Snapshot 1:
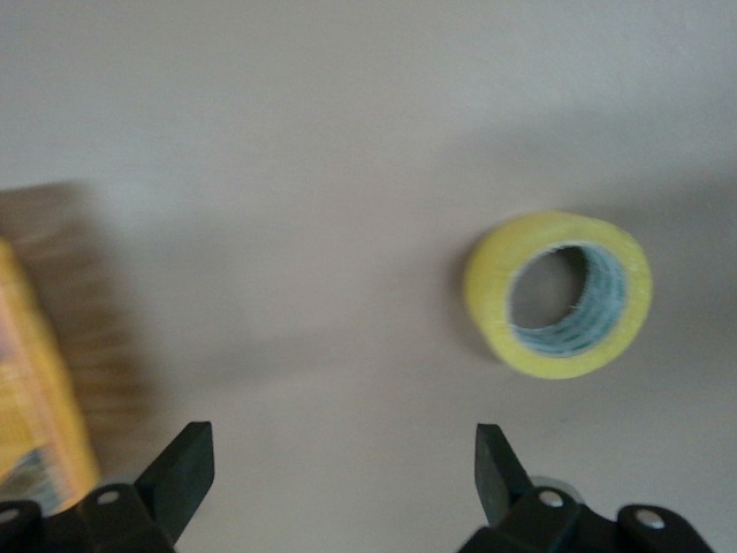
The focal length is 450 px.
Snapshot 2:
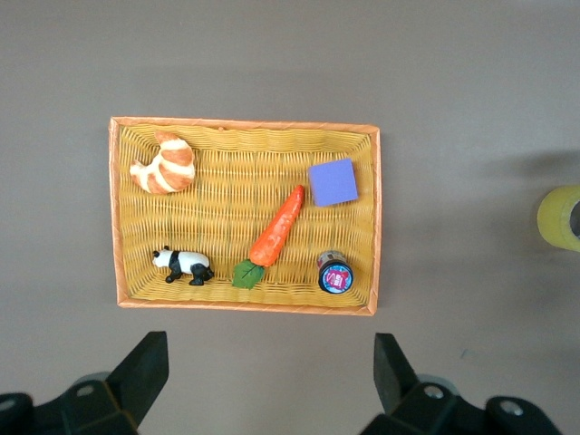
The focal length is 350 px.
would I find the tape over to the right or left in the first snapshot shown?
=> right
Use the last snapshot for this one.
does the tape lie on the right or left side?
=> right
